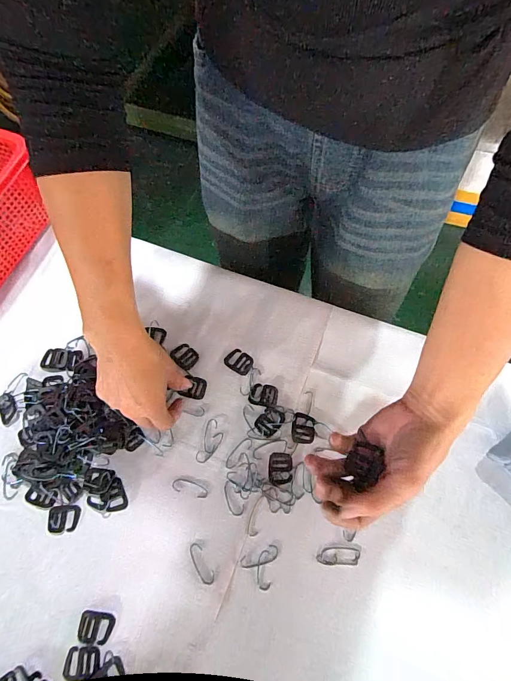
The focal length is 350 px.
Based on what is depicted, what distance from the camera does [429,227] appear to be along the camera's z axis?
420mm

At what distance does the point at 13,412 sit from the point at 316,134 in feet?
1.457

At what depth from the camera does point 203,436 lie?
0.400 m

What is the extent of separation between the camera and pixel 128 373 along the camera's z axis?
1.068 ft

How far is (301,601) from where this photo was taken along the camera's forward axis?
0.344 m

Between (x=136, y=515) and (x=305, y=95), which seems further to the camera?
(x=136, y=515)

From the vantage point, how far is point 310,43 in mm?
294

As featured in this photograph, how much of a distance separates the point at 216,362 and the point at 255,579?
0.229 metres

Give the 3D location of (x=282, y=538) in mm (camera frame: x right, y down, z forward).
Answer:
(27, 201, 361)

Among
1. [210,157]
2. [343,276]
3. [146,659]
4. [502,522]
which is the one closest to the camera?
[146,659]

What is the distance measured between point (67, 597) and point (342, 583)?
0.888 feet

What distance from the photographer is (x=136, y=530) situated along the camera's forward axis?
36.9cm

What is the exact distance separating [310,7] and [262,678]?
22.51 inches

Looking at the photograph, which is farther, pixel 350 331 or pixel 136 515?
pixel 350 331

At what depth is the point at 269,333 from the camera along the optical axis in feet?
1.445

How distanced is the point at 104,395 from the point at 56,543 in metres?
0.169

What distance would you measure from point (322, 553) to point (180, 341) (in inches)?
10.98

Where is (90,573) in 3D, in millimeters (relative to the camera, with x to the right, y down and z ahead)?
(-166, 234, 356)

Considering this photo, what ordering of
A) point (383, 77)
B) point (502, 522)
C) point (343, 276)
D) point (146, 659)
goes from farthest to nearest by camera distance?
point (343, 276)
point (502, 522)
point (146, 659)
point (383, 77)

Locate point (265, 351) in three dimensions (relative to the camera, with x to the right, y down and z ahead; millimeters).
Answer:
(13, 14, 433)

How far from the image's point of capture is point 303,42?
29.4 centimetres

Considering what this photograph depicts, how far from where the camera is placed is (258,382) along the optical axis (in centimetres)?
42.1

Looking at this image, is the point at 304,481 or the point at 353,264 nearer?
the point at 304,481
